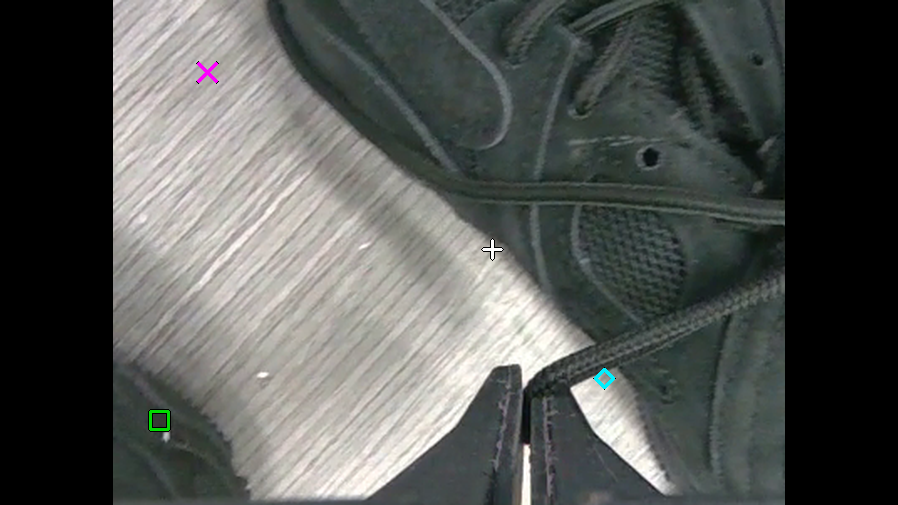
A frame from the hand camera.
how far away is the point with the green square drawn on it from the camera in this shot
179 mm
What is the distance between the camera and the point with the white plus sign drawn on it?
204 mm
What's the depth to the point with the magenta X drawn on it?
190 mm
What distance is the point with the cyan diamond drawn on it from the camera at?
214 mm
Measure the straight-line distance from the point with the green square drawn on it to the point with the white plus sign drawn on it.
94 mm
